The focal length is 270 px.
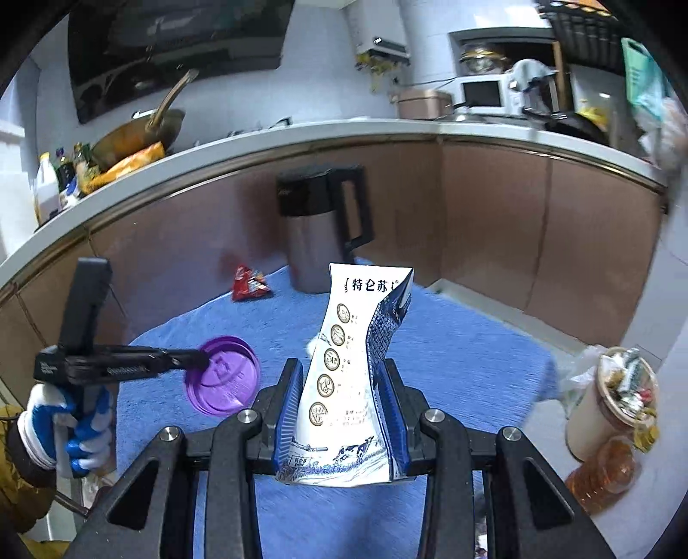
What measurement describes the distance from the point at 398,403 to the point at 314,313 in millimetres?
406

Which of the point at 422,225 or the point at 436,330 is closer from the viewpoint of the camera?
the point at 436,330

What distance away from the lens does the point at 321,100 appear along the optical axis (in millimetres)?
1067

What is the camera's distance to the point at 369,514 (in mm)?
190

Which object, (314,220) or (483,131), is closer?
(314,220)

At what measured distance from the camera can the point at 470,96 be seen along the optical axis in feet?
3.365

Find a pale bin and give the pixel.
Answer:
[602, 413]

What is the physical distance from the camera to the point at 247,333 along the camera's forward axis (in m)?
0.463

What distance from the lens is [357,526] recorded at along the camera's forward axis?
0.593 ft

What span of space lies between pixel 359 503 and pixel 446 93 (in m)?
1.584

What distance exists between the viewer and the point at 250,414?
0.253ft

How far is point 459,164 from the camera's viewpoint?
2.837ft

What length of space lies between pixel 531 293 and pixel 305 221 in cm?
90.9

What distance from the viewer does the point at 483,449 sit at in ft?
0.208

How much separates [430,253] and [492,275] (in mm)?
289

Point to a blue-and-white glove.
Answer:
(47,428)

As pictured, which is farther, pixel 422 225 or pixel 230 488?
pixel 422 225

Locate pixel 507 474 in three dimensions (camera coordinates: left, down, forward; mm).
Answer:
(-45, 47, 48)

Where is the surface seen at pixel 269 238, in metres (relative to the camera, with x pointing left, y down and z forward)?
(0.173, -0.147, 0.627)
